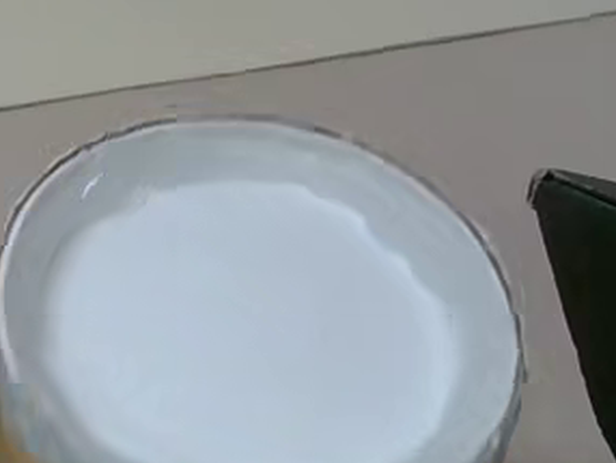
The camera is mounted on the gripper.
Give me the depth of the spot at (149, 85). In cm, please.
24.6 cm
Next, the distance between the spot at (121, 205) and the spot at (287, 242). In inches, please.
0.7 in
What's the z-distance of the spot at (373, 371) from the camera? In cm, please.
8.8 cm
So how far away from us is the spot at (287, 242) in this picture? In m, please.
0.095 m
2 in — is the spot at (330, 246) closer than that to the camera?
No
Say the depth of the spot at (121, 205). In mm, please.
93 mm
